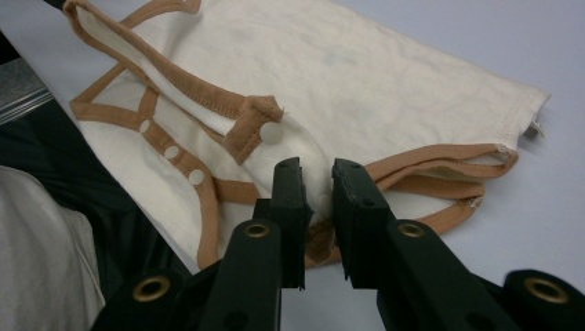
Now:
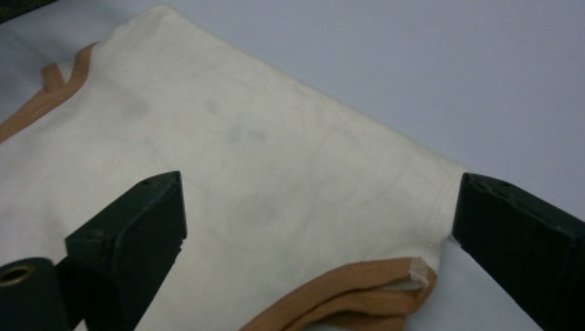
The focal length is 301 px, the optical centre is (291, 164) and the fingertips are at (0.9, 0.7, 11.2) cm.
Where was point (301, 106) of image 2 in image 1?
[385, 42]
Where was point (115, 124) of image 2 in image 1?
[228, 44]
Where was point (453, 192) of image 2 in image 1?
[528, 101]
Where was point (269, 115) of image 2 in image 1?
[358, 47]
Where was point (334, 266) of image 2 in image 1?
[427, 144]
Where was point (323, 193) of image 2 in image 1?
[411, 101]
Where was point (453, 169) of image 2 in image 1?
[527, 88]
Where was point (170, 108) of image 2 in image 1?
[272, 36]
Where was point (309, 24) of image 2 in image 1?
out of view
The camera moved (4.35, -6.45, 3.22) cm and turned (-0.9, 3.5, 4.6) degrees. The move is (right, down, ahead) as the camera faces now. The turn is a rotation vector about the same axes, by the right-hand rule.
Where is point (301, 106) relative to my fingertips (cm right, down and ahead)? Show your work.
Match in image 1: (385, 42)
Lens distortion: small
With the camera's turn undone = (385, 42) rotated by (0.9, -3.5, -4.6) degrees = (356, 32)
Parallax in y = 32 − 106 = -74 px
Pixels from centre = 32 − 164 = -132 px
Depth = (focal length × move down − pixels from centre × move ahead) / parallax = (301 × (-6.45) − (-132) × 3.22) / (-74) = (-1941.45 − (-425.04)) / (-74) = -1516.41 / (-74) = 20.5 cm
Right of the camera = (x − centre x) × depth / focal length = (301 − 291) × 20.5 / 301 = 0.7 cm
Down from the camera = (y − centre y) × depth / focal length = (106 − 164) × 20.5 / 301 = -4.0 cm
Offset = (right, down, depth) − fingertips = (0.7, -4.0, 20.5) − (0.9, 0.7, 11.2) = (-0.2, -4.7, 9.3) cm
Would the fingertips close on that exact spot? no
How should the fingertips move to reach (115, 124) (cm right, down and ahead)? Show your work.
Match in image 1: (228, 44)
Lens distortion: small
With the camera's turn undone = (228, 44) rotated by (0.9, -3.5, -4.6) degrees = (198, 43)
Parallax in x = 198 − 115 = 83 px
Pixels from centre = 198 − 291 = -93 px
Depth = (focal length × move right − pixels from centre × move ahead) / parallax = (301 × 4.35 − (-93) × 3.22) / 83 = (1309.35 − (-299.46)) / 83 = 1608.81 / 83 = 19.4 cm
Right of the camera ≈ -11.5 cm
Down from the camera ≈ -2.6 cm
Offset = (right, down, depth) − fingertips = (-11.5, -2.6, 19.4) − (0.9, 0.7, 11.2) = (-12.4, -3.3, 8.2) cm
Would the fingertips close on that exact spot? no
